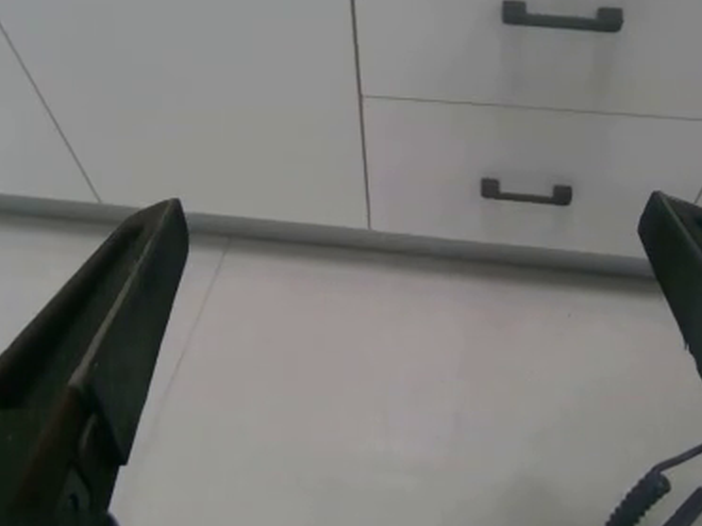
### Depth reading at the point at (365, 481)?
714 mm

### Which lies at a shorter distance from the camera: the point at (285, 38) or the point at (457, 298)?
the point at (285, 38)

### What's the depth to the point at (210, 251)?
930 mm

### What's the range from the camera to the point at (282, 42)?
611 mm

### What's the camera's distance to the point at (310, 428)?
757 mm

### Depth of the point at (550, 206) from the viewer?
732 mm

